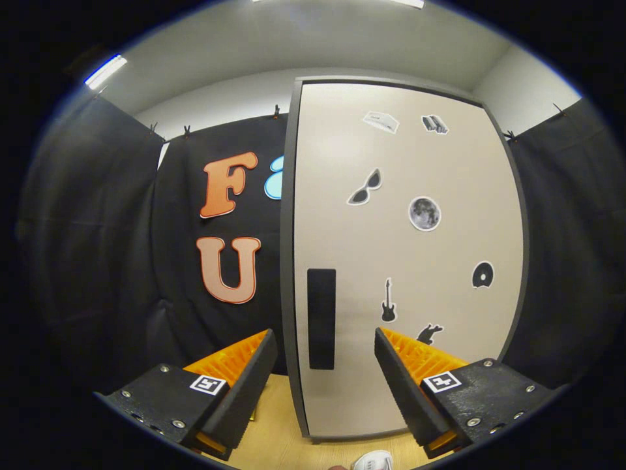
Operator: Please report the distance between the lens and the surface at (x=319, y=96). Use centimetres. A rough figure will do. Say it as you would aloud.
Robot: Twenty-seven centimetres
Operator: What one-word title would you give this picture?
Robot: Stickers
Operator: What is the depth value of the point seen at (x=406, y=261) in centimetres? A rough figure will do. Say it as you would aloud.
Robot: Twenty-three centimetres
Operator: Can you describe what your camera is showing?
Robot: A fisheye view shows your two gripper fingers in front of a pale, dark-framed panel dotted with pictures such as a guitar, sunglasses and a moon, with the letters F and U on a black curtain to its left.
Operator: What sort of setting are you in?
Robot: You are indoors, in an area surrounded by black curtains under a pale ceiling.
